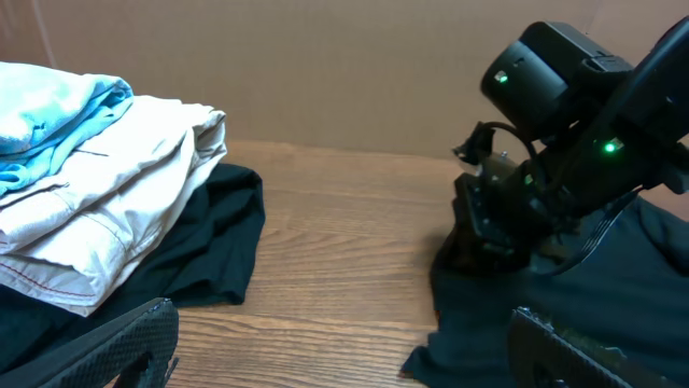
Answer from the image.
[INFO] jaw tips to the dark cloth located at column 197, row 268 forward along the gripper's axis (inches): 6.8
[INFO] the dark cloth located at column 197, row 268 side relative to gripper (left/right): left
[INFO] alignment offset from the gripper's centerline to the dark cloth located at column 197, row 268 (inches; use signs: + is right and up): (-5.1, -4.7)
